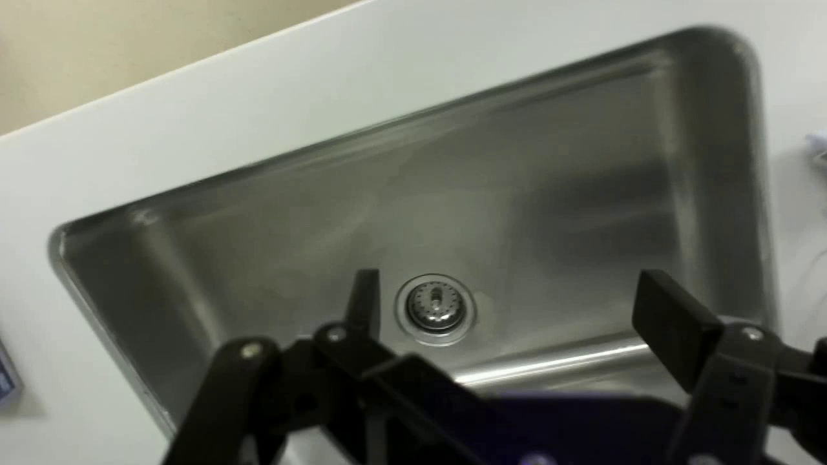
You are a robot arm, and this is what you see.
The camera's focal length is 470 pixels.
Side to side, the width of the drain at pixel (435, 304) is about 11.2 cm.
